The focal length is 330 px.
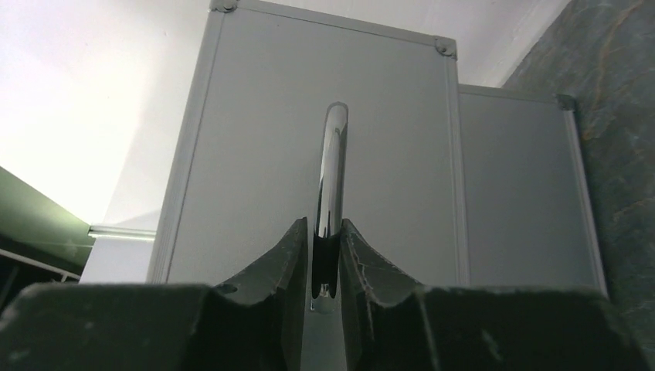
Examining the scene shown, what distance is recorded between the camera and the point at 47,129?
0.583 m

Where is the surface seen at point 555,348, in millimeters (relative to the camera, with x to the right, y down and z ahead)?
(21, 15, 30)

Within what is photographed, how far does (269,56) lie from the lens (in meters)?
0.181

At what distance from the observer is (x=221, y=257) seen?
15.4cm

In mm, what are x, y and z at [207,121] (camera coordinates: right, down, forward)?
(-60, -33, 169)

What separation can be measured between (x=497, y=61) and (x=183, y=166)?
1.200 ft

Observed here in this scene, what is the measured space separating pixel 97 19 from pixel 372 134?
1.250 feet

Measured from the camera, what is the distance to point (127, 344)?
30 millimetres

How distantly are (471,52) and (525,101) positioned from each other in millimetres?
122

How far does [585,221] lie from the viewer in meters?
0.239

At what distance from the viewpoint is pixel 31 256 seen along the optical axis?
6.939ft

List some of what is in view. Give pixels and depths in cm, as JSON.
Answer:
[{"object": "chrome handle", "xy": [334, 154], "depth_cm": 13.3}]

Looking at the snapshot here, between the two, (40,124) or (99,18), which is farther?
(40,124)

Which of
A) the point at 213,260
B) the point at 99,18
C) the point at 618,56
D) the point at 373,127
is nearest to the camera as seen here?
the point at 213,260

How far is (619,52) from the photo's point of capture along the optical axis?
22.9 cm

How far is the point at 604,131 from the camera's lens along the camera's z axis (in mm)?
235

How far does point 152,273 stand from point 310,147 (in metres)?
0.094

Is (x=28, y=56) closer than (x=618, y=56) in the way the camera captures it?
No
